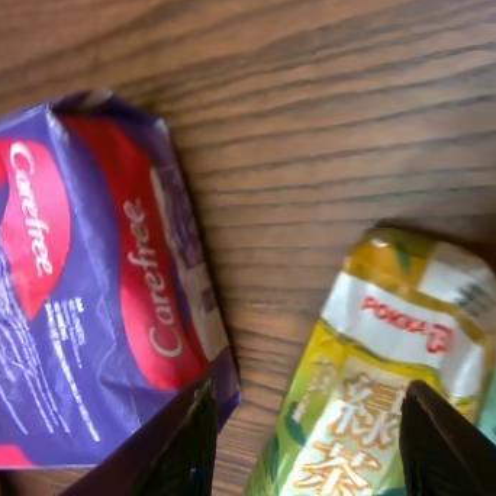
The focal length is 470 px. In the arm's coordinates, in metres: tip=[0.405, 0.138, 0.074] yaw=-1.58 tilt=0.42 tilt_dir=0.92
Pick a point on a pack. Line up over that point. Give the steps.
Pack: pixel (427, 315)
Going straight down, the gripper lands at: (349, 341)
Gap right in the image ≈ 0.019 m
Gap up in the image ≈ 0.008 m
Image right, in the arm's axes = (cos(yaw), sin(yaw)) = (cos(-1.58), sin(-1.58)) = (-0.009, -1.000)
Image up, in the arm's axes = (-sin(yaw), cos(yaw)) = (1.000, -0.009)
Move = gap right × image right + gap up × image up = 0.019 × (-0.009, -1.000) + 0.008 × (1.000, -0.009) = (0.008, -0.019) m
New position = tip + move = (0.405, 0.138) + (0.008, -0.019) = (0.413, 0.119) m
Distance to move = √(0.008² + (-0.019)²) = 0.021 m
Lined up before the move (within 0.02 m)? 0.021 ≥ 0.02, so no
